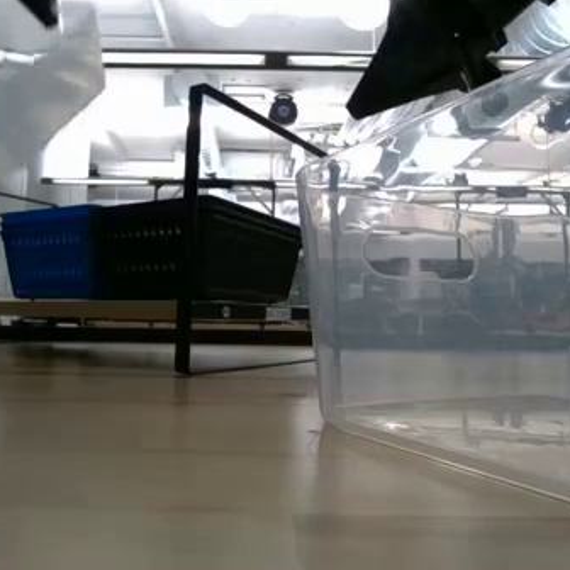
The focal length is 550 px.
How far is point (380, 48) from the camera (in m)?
0.380
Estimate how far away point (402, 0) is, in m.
0.355
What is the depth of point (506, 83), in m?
0.413
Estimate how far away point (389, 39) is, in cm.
37.5
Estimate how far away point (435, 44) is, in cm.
34.5
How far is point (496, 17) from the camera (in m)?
0.349
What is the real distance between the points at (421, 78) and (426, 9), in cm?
4.8
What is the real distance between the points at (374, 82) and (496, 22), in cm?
8.2
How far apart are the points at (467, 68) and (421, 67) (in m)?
0.077
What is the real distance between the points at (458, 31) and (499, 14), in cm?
2.6
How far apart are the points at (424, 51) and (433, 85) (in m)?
0.033
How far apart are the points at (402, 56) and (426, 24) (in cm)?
3.2
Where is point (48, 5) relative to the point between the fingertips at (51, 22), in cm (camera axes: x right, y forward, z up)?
0.2, -1.6, 1.1
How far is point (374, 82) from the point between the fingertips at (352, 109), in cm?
2.5
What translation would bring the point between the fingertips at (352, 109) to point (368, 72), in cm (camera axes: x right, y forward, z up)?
0.9, -1.3, 2.2
